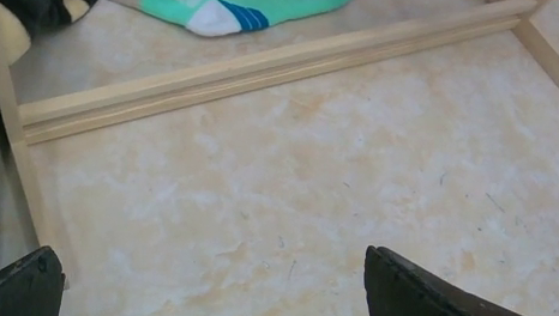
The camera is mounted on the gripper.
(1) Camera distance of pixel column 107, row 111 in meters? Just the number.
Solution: 0.435
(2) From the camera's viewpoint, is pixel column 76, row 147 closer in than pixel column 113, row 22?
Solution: Yes.
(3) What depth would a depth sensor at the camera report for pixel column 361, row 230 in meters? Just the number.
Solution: 0.469
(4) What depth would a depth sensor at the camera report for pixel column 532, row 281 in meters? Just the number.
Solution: 0.493
